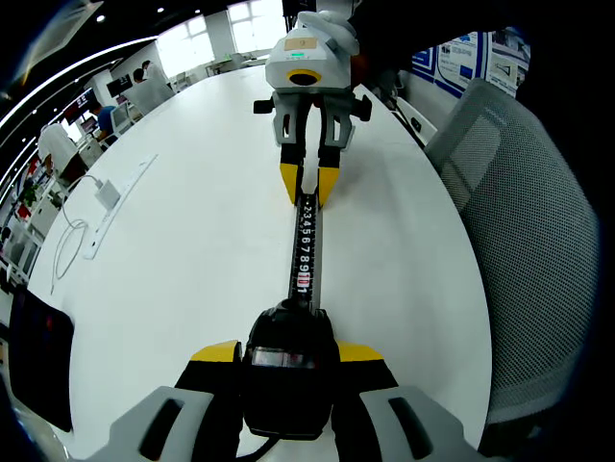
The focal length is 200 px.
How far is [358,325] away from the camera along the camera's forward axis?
0.16 m

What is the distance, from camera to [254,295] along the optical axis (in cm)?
18.1

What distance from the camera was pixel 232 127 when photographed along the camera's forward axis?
0.39m

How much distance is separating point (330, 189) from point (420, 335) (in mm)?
172

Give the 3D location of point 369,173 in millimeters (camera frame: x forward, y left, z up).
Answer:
(260, -104, 100)

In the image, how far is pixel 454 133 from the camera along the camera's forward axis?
231 mm

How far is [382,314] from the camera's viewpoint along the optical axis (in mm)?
161

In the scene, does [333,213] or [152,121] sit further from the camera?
[152,121]

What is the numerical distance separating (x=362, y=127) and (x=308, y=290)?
0.34 m

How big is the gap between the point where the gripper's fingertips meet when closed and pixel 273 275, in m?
0.09

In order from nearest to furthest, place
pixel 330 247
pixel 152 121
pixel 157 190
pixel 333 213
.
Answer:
1. pixel 330 247
2. pixel 333 213
3. pixel 157 190
4. pixel 152 121

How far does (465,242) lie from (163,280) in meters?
0.37

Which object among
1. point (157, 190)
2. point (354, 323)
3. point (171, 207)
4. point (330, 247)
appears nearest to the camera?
point (354, 323)

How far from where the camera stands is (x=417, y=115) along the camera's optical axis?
1.559ft

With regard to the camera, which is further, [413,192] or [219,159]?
[219,159]

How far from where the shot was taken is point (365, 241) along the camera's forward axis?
0.20m

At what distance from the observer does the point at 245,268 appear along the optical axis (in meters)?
0.20

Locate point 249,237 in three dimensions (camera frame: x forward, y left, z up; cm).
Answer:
(21.8, 4.9, 0.8)

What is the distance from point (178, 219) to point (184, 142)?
0.27m

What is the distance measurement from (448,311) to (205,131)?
0.56 metres

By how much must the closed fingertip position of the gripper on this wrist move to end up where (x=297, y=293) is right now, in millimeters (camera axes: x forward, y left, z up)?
(60, 1, 17)

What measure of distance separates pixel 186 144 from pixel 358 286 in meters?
0.45

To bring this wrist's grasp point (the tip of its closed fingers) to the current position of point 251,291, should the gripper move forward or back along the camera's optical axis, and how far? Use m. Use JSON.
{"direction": "forward", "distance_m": 0.069}

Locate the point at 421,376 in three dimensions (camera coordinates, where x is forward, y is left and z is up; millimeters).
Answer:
(125, -110, -114)

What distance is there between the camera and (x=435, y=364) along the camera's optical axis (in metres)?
0.13

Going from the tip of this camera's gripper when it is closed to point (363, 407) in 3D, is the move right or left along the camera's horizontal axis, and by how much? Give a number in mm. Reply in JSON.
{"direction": "right", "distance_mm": 20}

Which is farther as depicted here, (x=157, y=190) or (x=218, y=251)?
(x=157, y=190)
